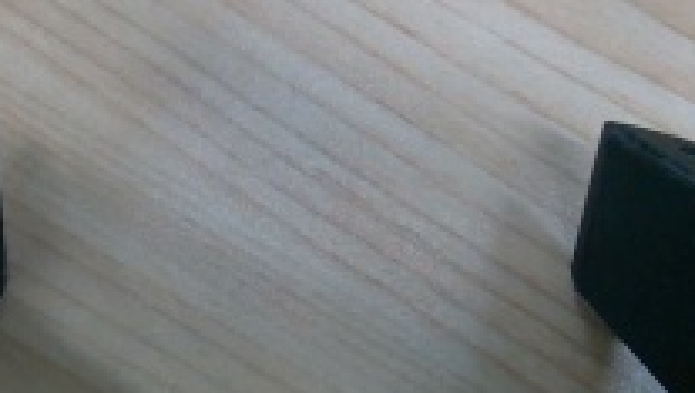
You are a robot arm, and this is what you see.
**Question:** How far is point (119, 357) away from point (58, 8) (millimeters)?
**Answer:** 58 millimeters

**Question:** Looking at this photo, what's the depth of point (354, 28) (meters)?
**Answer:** 0.120 meters

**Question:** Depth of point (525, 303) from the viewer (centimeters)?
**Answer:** 10.6 centimeters

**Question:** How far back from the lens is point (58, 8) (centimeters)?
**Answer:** 11.3 centimeters

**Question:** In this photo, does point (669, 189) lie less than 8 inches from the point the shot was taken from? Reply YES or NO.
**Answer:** YES

